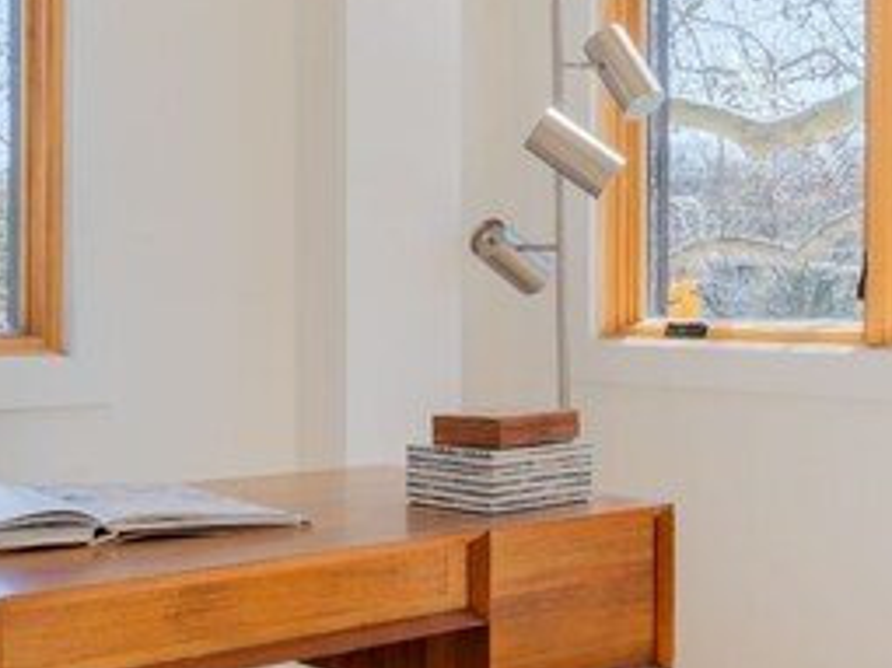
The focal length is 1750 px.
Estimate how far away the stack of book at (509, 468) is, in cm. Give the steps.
Edges: (405, 467), (590, 459)
True span ≈ 22.5 cm
Apparent span = sqrt((590 - 405)^2 + (467 - 459)^2) = 185 px
Depth = focal length * true span / apparent span = 1750 * 22.5 / 185 = 212.8 cm
